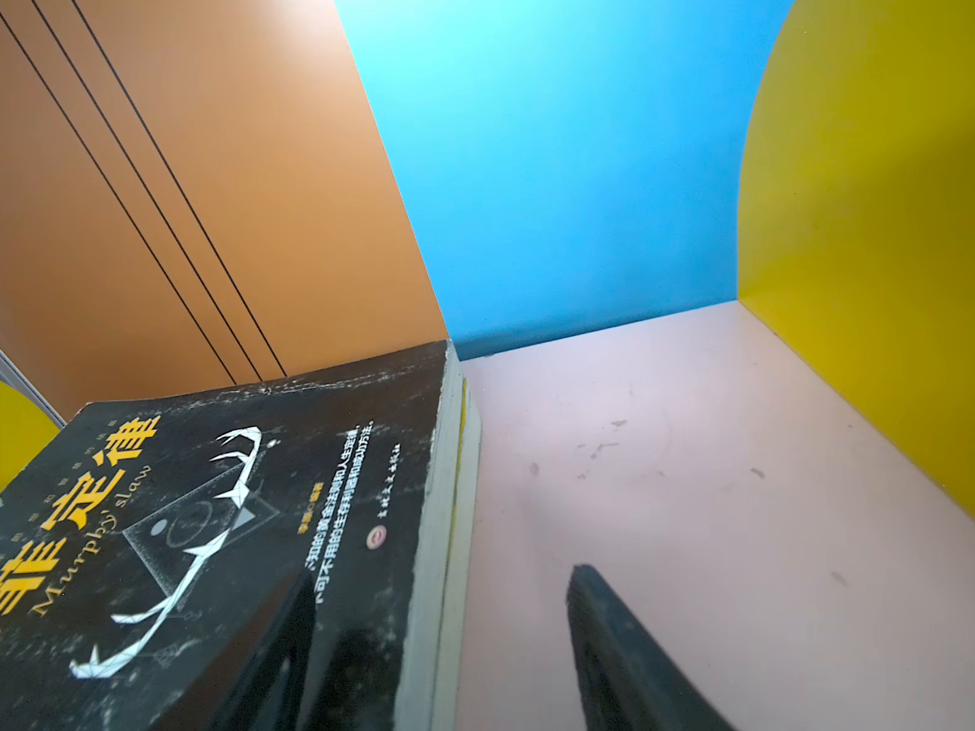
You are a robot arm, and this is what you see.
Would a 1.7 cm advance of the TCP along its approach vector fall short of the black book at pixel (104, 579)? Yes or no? Yes
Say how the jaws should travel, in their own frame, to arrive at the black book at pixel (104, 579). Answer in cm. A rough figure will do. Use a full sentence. It's 12 cm left, 4 cm down and 3 cm forward in the gripper's frame.
